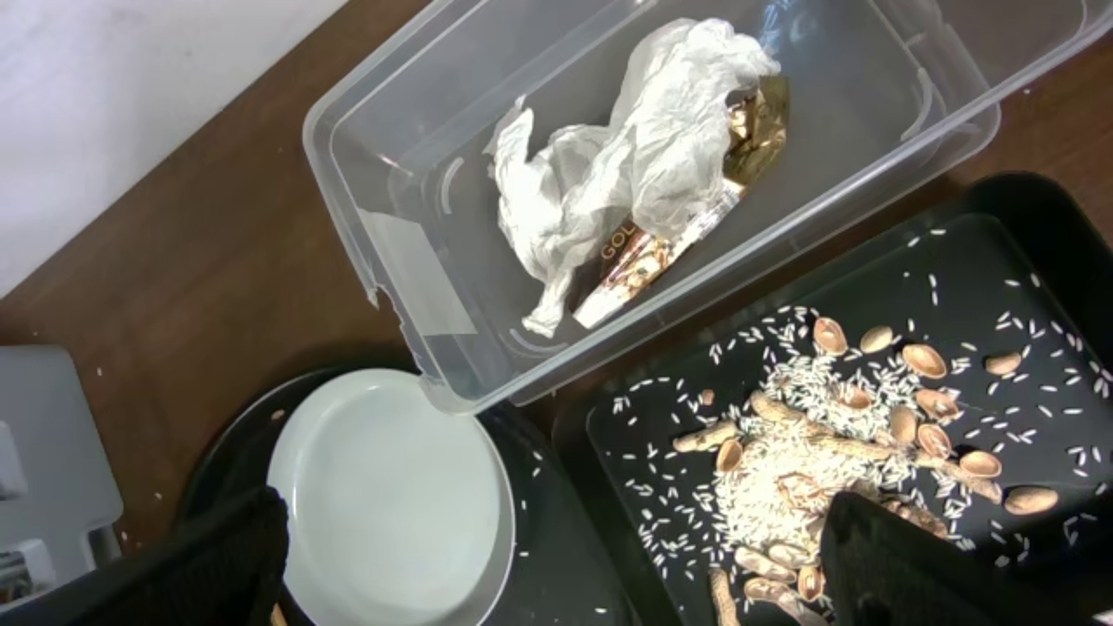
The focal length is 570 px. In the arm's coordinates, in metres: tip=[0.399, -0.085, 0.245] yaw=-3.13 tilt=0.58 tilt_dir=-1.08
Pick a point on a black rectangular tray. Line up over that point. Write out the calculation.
Black rectangular tray: at (1011, 233)
Going straight down, the gripper lands at: (677, 405)
Gap right in the picture ≈ 0.169 m
Gap up in the picture ≈ 0.090 m
Picture right, in the arm's axes = (cos(yaw), sin(yaw)) = (cos(-3.13), sin(-3.13)) = (-1.000, -0.012)
Picture up, in the arm's axes = (-sin(yaw), cos(yaw)) = (0.012, -1.000)
Move = gap right × picture right + gap up × picture up = 0.169 × (-1.000, -0.012) + 0.090 × (0.012, -1.000) = (-0.168, -0.092) m
Goal = tip + move = (0.399, -0.085) + (-0.168, -0.092) = (0.231, -0.177) m
Length of the move = √((-0.168)² + (-0.092)²) = 0.192 m
Lined up to begin with (within 0.02 m)? 0.192 ≥ 0.02, so no
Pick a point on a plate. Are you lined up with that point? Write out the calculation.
Plate: at (388, 472)
Going straight down, the gripper lands at: (677, 405)
Gap right in the picture ≈ -0.194 m
Gap up in the picture ≈ -0.052 m
Picture right, in the arm's axes = (cos(yaw), sin(yaw)) = (cos(-3.13), sin(-3.13)) = (-1.000, -0.012)
Picture up, in the arm's axes = (-sin(yaw), cos(yaw)) = (0.012, -1.000)
Move = gap right × picture right + gap up × picture up = -0.194 × (-1.000, -0.012) + (-0.052) × (0.012, -1.000) = (0.193, 0.054) m
Goal = tip + move = (0.399, -0.085) + (0.193, 0.054) = (0.592, -0.031) m
Length of the move = √(0.193² + 0.054²) = 0.200 m
Lined up (within 0.02 m)? 0.200 ≥ 0.02, so no
